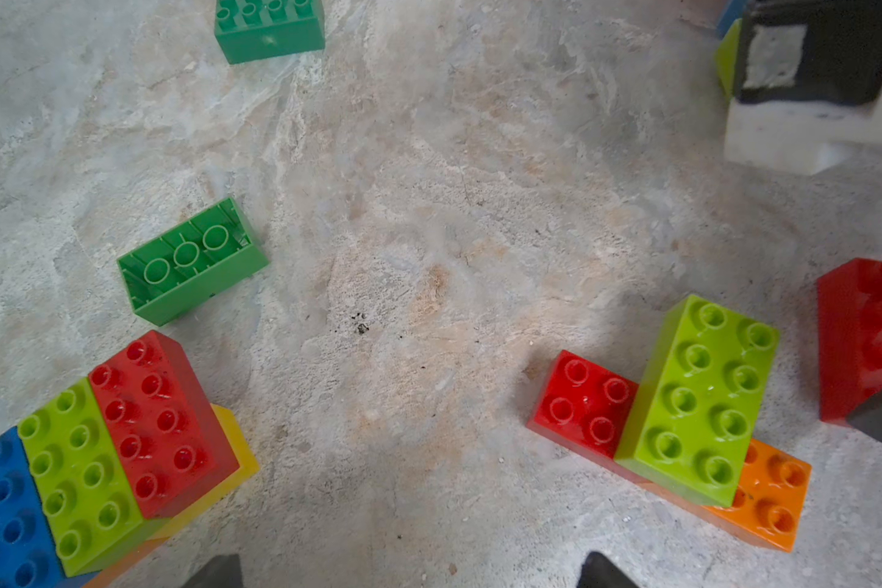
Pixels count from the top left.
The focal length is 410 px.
Determine whether the upright dark green brick at (269, 17) is within 100 millimeters of the end-effector fingertips.
(a) Yes
(b) No
(b) No
Would the gripper still be short of the two-layer block after advancing 90 millimeters in the direction it points?
(a) No
(b) Yes
(a) No
How far must you still advance to be level with the tipped dark green brick at (191, 258)?
(a) 556 millimeters
(b) 68 millimeters
(c) 276 millimeters
(d) 137 millimeters
(d) 137 millimeters
I'm aiming for the tipped dark green brick at (191, 258): left or right from here?
(a) left
(b) right
(a) left
